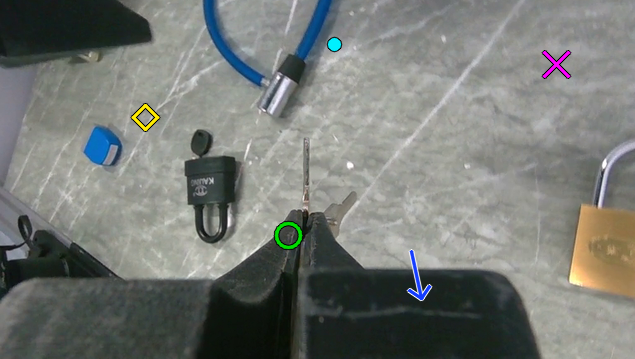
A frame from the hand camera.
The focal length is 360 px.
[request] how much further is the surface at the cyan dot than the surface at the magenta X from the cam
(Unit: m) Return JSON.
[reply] {"answer_m": 0.090}
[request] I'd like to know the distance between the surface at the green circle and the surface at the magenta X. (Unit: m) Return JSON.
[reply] {"answer_m": 0.250}
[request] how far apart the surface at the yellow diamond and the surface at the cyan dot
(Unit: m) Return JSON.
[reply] {"answer_m": 0.274}
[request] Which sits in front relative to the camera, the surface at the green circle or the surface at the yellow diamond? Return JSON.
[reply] {"answer": "surface at the green circle"}
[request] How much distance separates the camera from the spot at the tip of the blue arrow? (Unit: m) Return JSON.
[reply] {"answer_m": 0.032}
